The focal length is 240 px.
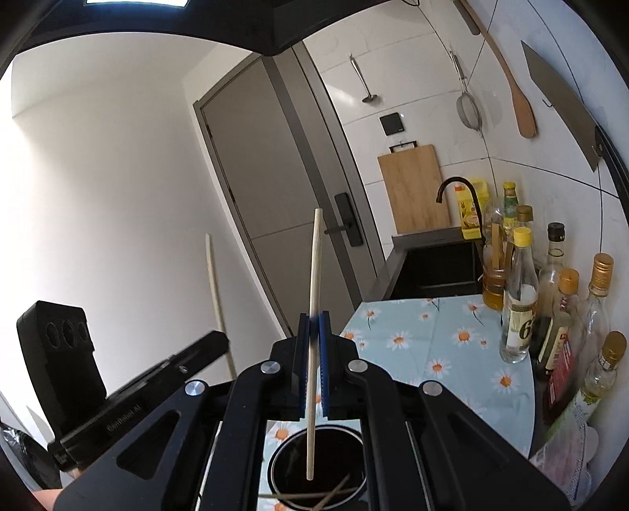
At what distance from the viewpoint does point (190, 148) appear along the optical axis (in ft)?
4.49

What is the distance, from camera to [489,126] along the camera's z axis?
54.9 centimetres

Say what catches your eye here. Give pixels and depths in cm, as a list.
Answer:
- dark round metal holder (283, 460): 18.6 cm

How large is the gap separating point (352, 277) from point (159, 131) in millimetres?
1537

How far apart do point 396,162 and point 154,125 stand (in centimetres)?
146.0

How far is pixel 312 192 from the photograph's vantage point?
1.23 meters

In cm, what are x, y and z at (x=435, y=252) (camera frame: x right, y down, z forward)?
(52.6, -3.5, 93.0)

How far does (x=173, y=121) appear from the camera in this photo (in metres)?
1.24

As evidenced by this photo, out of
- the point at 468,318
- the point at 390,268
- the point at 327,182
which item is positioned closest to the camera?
the point at 468,318

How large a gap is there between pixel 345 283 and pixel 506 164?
41.24 inches

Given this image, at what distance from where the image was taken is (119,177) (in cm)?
96.7

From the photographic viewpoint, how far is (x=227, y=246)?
1574 mm

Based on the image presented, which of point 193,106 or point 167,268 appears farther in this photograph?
point 193,106

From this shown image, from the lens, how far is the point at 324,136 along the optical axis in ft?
3.48

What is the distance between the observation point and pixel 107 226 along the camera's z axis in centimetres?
91.8

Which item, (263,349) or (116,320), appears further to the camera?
(263,349)

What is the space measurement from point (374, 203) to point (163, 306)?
1.24 metres

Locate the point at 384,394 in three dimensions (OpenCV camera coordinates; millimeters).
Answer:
(22, 41, 63)
